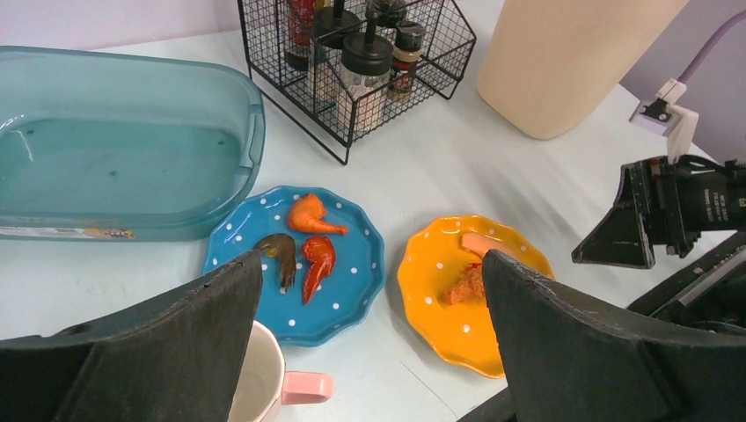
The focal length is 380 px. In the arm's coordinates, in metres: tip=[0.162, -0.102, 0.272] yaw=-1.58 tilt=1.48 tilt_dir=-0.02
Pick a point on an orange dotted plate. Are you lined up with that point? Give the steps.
Orange dotted plate: at (454, 325)
Where the gripper would land if lowered vertically: (337, 388)
Error right in the picture ~ 0.124 m
Error up in the picture ~ 0.066 m
Picture right, in the arm's axes = (cos(yaw), sin(yaw)) = (cos(-1.58), sin(-1.58)) = (-0.009, -1.000)
Picture up, in the arm's axes = (-sin(yaw), cos(yaw)) = (1.000, -0.009)
Move = error right * picture right + error up * picture up = 0.124 * (-0.009, -1.000) + 0.066 * (1.000, -0.009) = (0.065, -0.125) m
Goal = tip + move = (0.162, -0.102) + (0.065, -0.125) = (0.227, -0.227) m
Length of the move = sqrt(0.065**2 + (-0.125)**2) = 0.141 m
Lined up (within 0.02 m)? 0.141 >= 0.02, so no
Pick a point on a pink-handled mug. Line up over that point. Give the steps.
Pink-handled mug: at (273, 387)
Where the gripper would land if lowered vertically: (337, 388)
Error right in the picture ~ -0.050 m
Error up in the picture ~ -0.019 m
Picture right, in the arm's axes = (cos(yaw), sin(yaw)) = (cos(-1.58), sin(-1.58)) = (-0.009, -1.000)
Picture up, in the arm's axes = (-sin(yaw), cos(yaw)) = (1.000, -0.009)
Move = error right * picture right + error up * picture up = -0.050 * (-0.009, -1.000) + (-0.019) * (1.000, -0.009) = (-0.019, 0.050) m
Goal = tip + move = (0.162, -0.102) + (-0.019, 0.050) = (0.143, -0.052) m
Length of the move = sqrt((-0.019)**2 + 0.050**2) = 0.053 m
Lined up before the move (within 0.02 m)? 0.053 >= 0.02, so no
